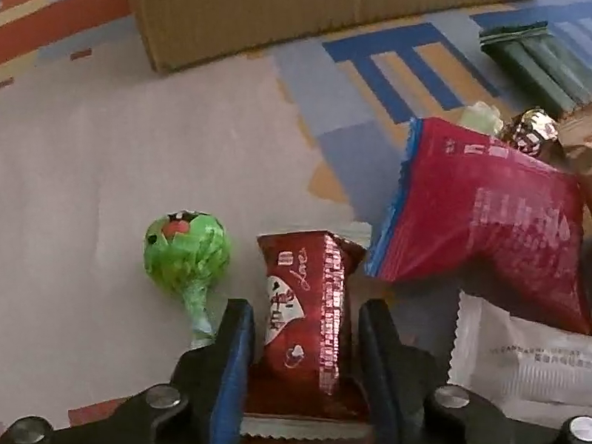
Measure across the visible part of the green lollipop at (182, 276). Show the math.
Real span ≈ 2.0 cm
Edge pixels: (145, 268), (214, 283)
Span in pixels = sqrt((214 - 145)^2 + (283 - 268)^2) = 71 px
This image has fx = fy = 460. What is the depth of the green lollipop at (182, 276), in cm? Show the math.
Distance = focal length * real span / span in pixels = 460 * 2.0 / 71 = 13.0 cm
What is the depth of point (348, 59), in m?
0.200
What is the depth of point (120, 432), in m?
0.064
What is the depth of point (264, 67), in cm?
19.9
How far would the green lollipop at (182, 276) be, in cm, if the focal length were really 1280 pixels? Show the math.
Distance = focal length * real span / span in pixels = 1280 * 2.0 / 71 = 36.1 cm
